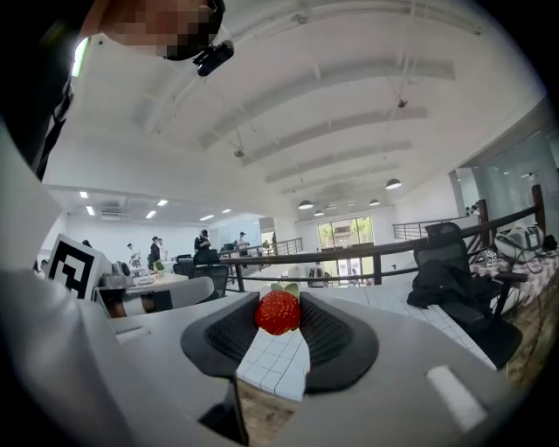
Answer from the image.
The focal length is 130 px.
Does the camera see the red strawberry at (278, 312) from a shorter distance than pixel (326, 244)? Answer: yes
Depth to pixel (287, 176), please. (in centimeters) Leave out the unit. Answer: 491
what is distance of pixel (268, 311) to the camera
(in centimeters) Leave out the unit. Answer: 8
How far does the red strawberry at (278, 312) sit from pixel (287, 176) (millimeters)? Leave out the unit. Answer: 5223
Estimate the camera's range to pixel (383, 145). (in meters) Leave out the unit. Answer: 3.30
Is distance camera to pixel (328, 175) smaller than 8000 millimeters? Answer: yes
